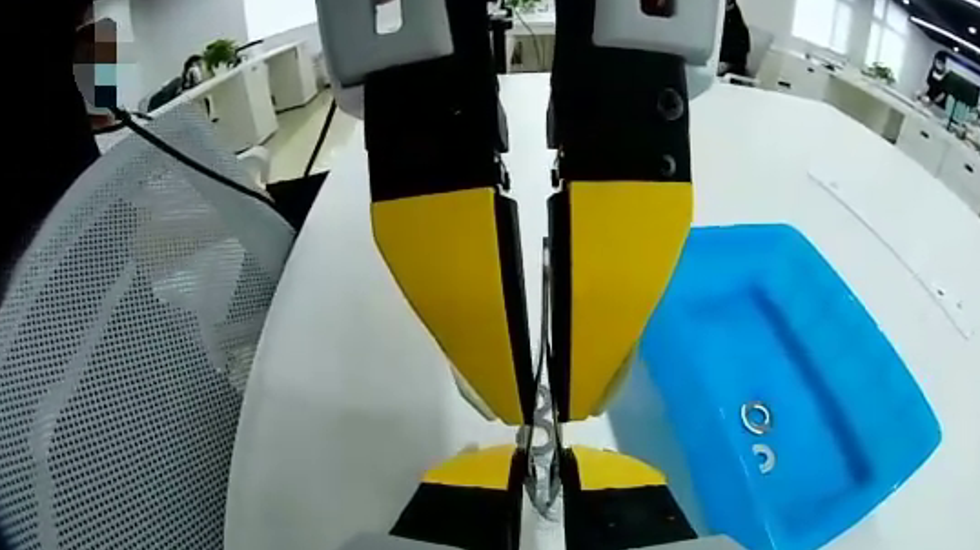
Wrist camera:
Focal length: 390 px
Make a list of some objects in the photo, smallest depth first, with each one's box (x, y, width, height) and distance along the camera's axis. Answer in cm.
1. white cabinet: [209, 64, 70, 89], 227.9 cm
2. white cabinet: [760, 51, 69, 49], 256.4 cm
3. white cabinet: [264, 44, 53, 69], 286.3 cm

